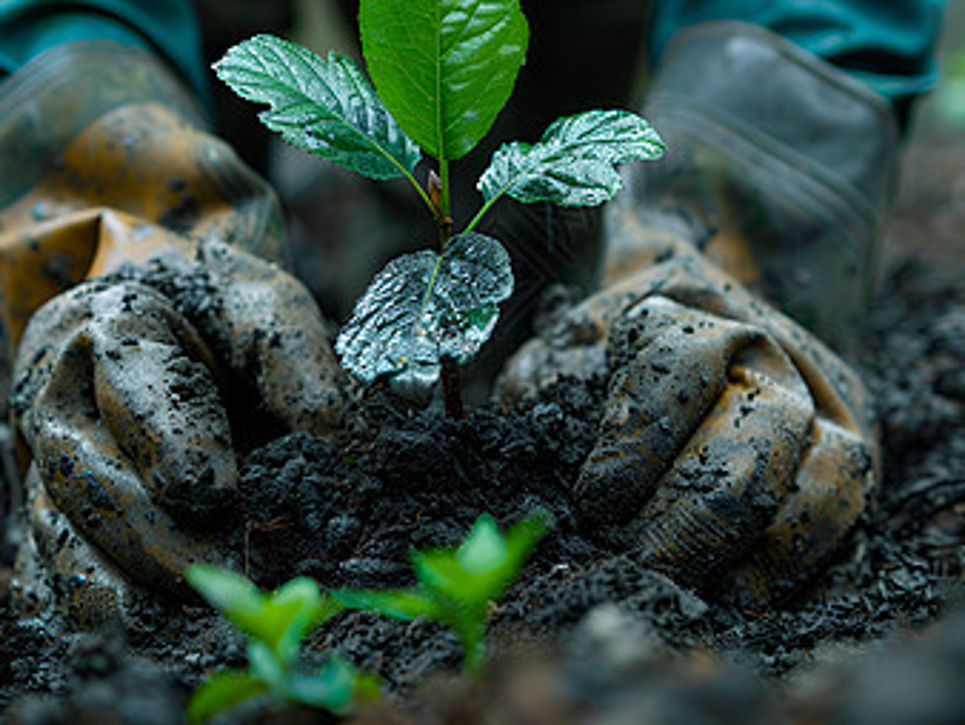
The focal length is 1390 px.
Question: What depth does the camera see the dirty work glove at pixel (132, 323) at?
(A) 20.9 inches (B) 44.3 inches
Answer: A

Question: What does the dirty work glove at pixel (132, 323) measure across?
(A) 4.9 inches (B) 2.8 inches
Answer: A

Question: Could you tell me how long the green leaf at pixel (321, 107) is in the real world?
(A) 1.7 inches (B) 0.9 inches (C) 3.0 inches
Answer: C

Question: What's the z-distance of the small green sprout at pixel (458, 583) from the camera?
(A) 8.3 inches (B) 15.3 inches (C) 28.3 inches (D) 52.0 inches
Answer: B

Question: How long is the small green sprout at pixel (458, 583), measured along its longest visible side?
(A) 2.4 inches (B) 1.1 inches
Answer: A

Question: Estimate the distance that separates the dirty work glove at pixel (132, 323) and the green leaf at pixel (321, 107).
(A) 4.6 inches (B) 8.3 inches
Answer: A

